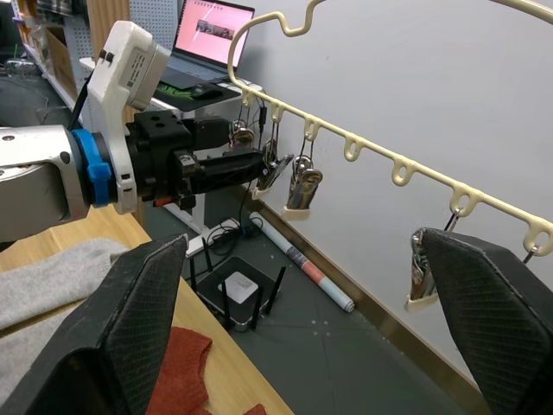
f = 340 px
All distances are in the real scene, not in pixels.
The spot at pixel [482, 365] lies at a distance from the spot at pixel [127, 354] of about 0.077 metres.
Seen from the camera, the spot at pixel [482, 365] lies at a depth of 0.076 metres.
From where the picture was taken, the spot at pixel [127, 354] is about 0.064 metres away.
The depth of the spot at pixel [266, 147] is 0.267 metres.
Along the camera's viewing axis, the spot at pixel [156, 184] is 0.229 metres out.
